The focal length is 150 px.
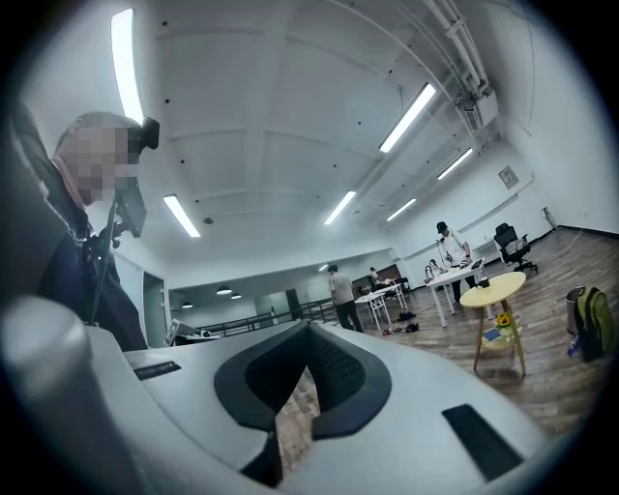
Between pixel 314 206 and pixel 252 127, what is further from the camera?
pixel 314 206

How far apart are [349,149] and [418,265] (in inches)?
246.70

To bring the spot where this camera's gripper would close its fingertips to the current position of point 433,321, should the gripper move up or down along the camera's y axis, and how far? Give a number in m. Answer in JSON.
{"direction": "down", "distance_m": 1.544}

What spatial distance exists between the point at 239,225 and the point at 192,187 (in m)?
1.965

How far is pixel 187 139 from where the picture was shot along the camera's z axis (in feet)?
6.492

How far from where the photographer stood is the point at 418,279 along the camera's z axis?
6201mm

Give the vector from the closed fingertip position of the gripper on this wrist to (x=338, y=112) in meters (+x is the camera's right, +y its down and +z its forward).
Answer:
(0.627, -2.705, 2.178)

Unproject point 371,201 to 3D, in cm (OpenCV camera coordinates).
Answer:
(251.6, -173.2, 527.7)

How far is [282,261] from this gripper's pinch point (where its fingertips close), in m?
4.814

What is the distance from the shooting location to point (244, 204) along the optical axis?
13.514ft

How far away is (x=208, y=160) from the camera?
8.374ft

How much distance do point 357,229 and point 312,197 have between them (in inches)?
115.06

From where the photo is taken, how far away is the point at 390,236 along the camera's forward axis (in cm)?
721.8

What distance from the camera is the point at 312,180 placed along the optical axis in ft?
12.953

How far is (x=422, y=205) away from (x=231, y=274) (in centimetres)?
801.2

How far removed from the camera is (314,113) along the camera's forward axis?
225.6cm

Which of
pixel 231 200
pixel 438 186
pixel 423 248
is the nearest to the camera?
pixel 231 200

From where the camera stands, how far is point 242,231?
4.670m

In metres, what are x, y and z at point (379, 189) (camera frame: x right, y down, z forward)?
(2.577, -1.997, 4.705)

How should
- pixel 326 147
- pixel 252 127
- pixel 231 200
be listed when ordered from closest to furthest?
pixel 252 127
pixel 326 147
pixel 231 200

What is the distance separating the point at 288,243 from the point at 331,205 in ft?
6.824

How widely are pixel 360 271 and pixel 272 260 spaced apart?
5.710 m

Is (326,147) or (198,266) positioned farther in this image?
(198,266)

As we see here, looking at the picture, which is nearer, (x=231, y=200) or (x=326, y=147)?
(x=326, y=147)

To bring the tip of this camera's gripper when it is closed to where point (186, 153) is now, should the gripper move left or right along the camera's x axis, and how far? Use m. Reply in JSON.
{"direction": "left", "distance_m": 2.464}

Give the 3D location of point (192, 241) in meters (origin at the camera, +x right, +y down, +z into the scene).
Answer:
(-3.646, -0.165, 4.033)

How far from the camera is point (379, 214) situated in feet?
20.555
